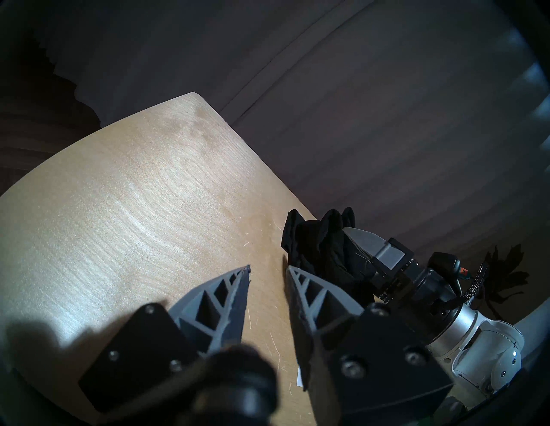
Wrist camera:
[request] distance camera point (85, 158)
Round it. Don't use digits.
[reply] Seventeen centimetres.
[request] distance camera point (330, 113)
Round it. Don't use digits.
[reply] Eighty-nine centimetres.
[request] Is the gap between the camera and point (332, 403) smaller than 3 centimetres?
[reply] No.
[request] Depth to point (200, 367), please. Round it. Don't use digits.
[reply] Five centimetres.
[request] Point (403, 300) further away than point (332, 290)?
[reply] Yes.
